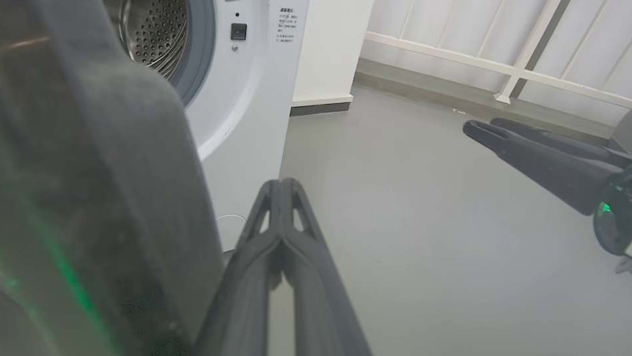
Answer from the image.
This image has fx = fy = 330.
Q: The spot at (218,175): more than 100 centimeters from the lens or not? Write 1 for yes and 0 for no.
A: 0
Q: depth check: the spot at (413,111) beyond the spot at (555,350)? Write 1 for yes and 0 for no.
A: 1
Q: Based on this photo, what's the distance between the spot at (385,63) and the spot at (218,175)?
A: Approximately 144.2 centimeters
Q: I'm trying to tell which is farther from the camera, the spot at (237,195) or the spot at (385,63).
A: The spot at (385,63)
